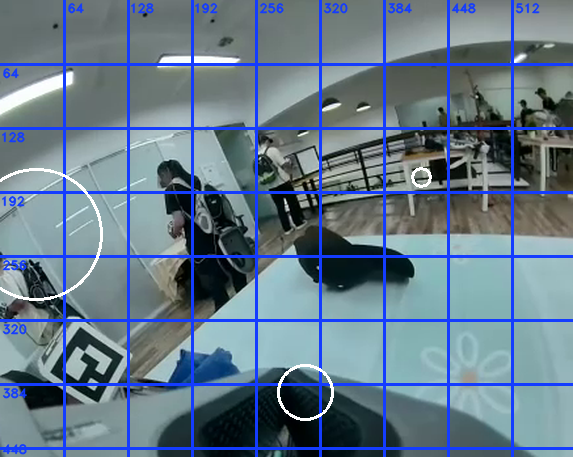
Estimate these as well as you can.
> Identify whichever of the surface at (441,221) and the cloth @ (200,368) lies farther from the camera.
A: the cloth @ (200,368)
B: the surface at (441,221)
B
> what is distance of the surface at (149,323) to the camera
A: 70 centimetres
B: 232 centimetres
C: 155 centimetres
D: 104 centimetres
B
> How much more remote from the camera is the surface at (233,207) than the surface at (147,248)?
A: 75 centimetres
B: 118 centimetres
B
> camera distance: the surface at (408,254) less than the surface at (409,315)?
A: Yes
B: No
B
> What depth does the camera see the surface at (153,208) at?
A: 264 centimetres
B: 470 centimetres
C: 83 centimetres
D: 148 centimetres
A
